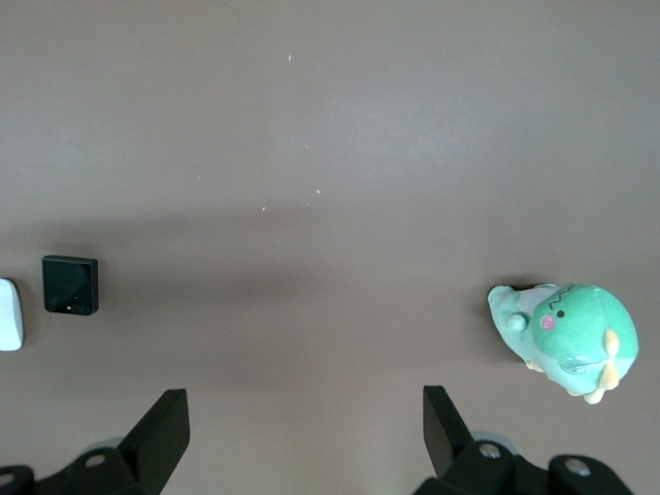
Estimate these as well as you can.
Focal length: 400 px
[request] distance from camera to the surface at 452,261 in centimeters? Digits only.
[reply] 57.9
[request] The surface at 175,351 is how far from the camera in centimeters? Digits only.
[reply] 61.0
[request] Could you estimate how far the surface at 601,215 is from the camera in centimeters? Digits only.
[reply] 56.5
